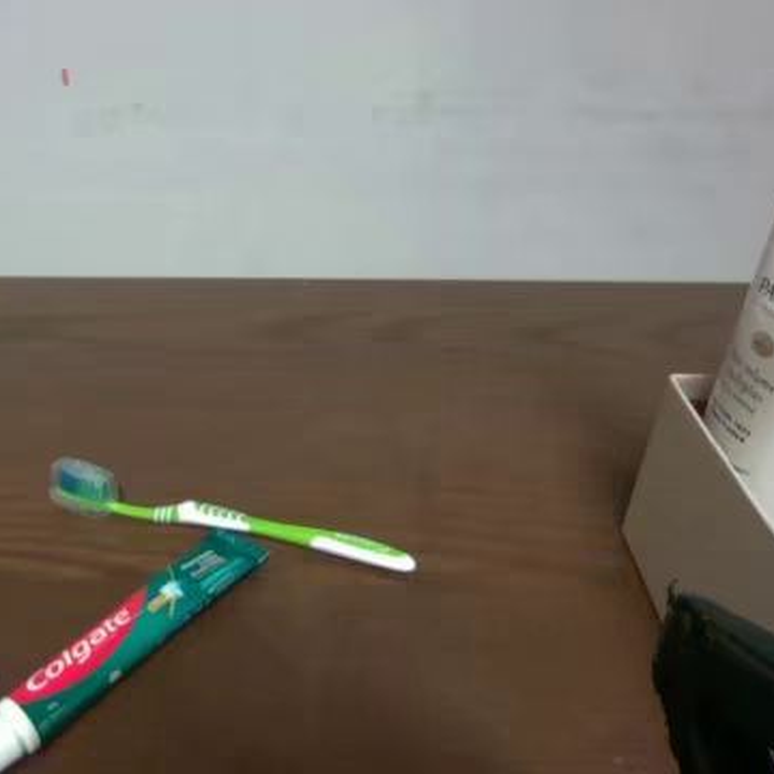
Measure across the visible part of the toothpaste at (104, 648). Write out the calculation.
True size ≈ 2.1 cm
Endpoints: (90, 631), (124, 672)
Apparent size = sqrt((124 - 90)^2 + (672 - 631)^2) = 53 px
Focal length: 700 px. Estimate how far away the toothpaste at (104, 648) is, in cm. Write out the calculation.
Distance = focal length * true size / apparent size = 700 * 2.1 / 53 = 27.7 cm
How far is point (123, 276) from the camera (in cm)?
62.8
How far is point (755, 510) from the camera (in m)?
0.228
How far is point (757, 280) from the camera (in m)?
0.252
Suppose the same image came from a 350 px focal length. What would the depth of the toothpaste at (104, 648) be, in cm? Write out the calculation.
Distance = focal length * true size / apparent size = 350 * 2.1 / 53 = 13.9 cm
